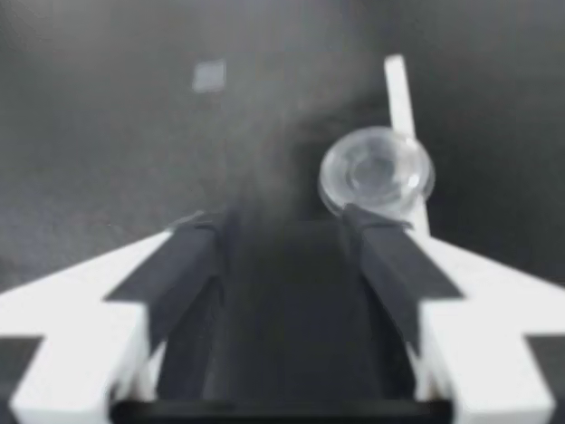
How long would a straight line from point (303, 328) to point (252, 375) be in cm? Digits only.
=> 2.9
What is the depth value of point (252, 375) in cm? Digits only.
=> 23.2
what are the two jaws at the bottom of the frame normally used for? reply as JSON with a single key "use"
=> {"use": "gripping and holding objects"}
I'd like to know the distance between the strip at (400, 93) and point (476, 74). (in cm) Digits only.
=> 4.0
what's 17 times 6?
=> 102
Tell me the distance from the viewpoint to the strip at (400, 93). (in cm) Digits only.
=> 30.5
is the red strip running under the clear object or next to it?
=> The strip is white, not red, and it appears to run under the clear object.
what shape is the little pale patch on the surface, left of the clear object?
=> Roughly square
